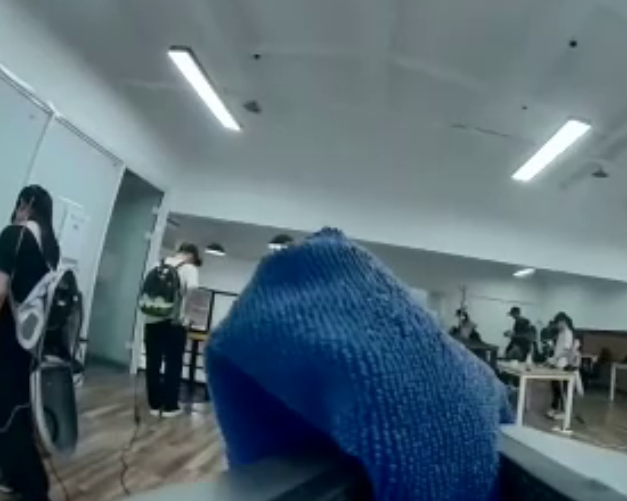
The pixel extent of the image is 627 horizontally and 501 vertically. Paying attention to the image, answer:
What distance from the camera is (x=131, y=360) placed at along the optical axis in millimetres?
4434

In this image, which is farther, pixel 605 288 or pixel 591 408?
pixel 605 288

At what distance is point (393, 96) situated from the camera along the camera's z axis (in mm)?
3788

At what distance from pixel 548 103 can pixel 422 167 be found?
1928mm

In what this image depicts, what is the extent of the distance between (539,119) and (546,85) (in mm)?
567

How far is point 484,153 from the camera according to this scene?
4159 millimetres

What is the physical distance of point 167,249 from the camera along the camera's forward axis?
7.489m

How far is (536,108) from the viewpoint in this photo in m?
3.011

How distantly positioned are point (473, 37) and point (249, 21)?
85.04 inches

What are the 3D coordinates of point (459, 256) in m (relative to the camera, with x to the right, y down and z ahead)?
(1.897, 0.073, 4.255)

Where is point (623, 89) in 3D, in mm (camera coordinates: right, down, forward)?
(2779, -1630, 2175)

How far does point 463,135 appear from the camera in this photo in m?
3.955

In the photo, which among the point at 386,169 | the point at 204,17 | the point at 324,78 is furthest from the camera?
the point at 386,169

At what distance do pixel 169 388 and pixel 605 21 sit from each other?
5030mm

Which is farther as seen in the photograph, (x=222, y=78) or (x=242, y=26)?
(x=222, y=78)

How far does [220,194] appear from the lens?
4.852m

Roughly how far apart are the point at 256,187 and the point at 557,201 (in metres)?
4.310

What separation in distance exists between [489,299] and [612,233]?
2.397m

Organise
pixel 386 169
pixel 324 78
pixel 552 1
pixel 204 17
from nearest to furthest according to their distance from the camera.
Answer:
1. pixel 552 1
2. pixel 204 17
3. pixel 324 78
4. pixel 386 169

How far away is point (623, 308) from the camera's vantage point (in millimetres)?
4436

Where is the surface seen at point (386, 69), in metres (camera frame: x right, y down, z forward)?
(0.669, -1.944, 3.401)

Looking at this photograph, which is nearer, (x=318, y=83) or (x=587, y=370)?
(x=318, y=83)

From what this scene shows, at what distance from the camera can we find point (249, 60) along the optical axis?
380.2 centimetres
